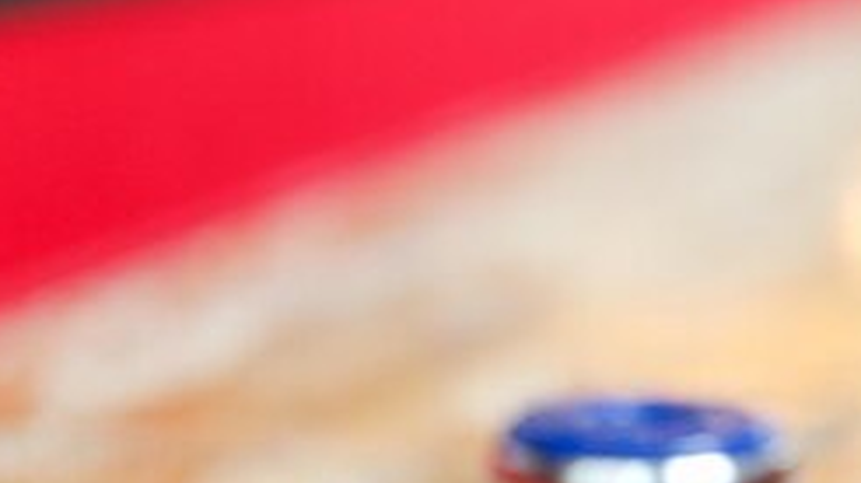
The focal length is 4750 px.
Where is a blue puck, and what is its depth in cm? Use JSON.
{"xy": [638, 432], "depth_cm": 87.0}
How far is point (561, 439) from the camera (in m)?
0.860
